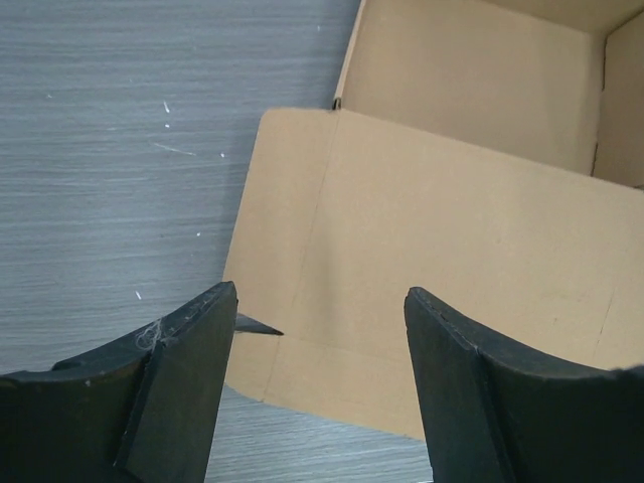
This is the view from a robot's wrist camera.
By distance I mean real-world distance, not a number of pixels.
How far would I have to move to get from the spot at <289, 105> to the spot at <442, 193> in a straight line? A rough figure will do.
=> Roughly 16 cm in a straight line.
Please give distance of the spot at <490, 239> from the spot at <198, 400>. A rough figure will do.
=> roughly 26 cm
What's the z-distance of the spot at <451, 23> from the camera? A rough figure will do.
=> The camera is 39 cm from the spot at <451, 23>.
I need the actual distance from the spot at <13, 167> to the spot at <451, 23>, not the on-screen one. A rough figure will do.
=> About 42 cm, straight-line.
Tell me: the spot at <13, 167> or the spot at <198, 400>, which is nearer the camera?
=> The spot at <198, 400> is nearer.
I'm trying to figure out if the spot at <442, 193> or the spot at <289, 105> is closer to the camera. Which?
=> The spot at <442, 193> is the nearer one.
